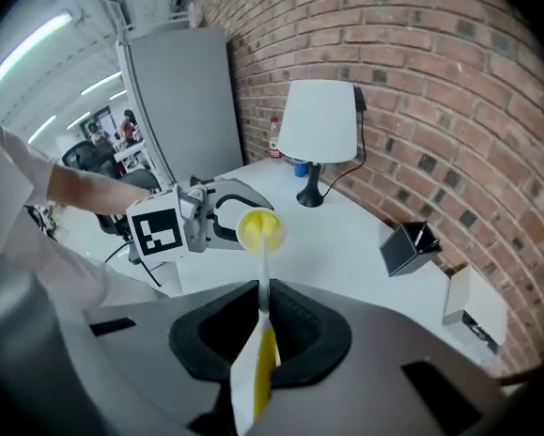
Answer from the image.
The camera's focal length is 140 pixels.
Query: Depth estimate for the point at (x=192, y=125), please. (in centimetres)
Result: 63.5 cm
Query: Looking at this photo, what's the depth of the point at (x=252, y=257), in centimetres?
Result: 36.0 cm
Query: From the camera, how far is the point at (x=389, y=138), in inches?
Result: 11.4 in
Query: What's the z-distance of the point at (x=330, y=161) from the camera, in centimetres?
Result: 28.6 cm
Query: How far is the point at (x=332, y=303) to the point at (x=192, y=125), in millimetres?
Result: 929 mm
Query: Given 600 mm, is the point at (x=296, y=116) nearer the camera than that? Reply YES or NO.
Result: YES
